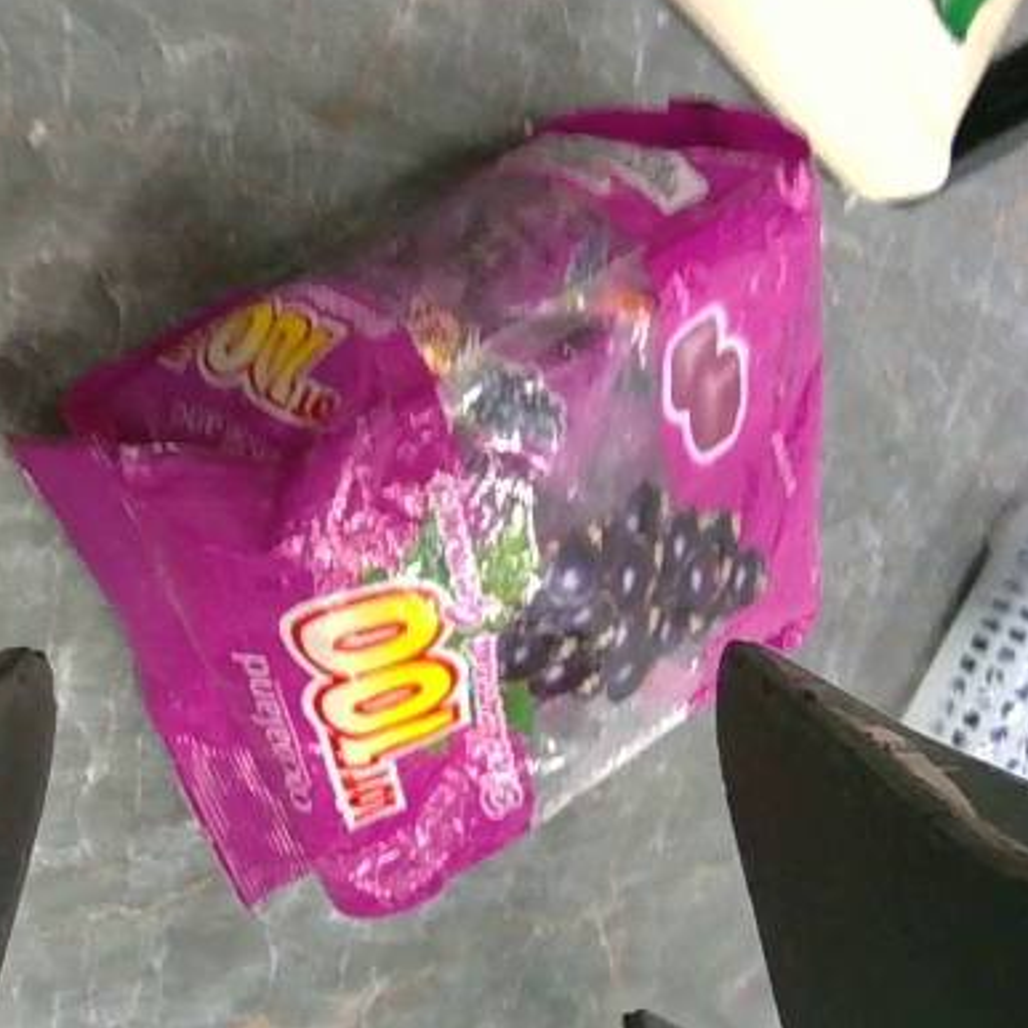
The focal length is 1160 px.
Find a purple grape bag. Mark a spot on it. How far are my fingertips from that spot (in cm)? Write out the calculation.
Where the fingertips would meet: at (378, 667), depth: about 14.9 cm
Purple grape bag: at (427, 491), depth: about 19.3 cm
Forward = object depth - fingertip depth = 19.3 - 14.9 = 4.4 cm
Right of the fingertips: about 0.8 cm
Down from the fingertips: about -2.4 cm
Total distance = sqrt(forward^2 + right^2 + down^2) = sqrt(4.4^2 + 0.8^2 + (-2.4)^2) = 5.1 cm
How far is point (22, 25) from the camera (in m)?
0.187
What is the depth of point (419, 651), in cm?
21.0
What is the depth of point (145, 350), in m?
0.214
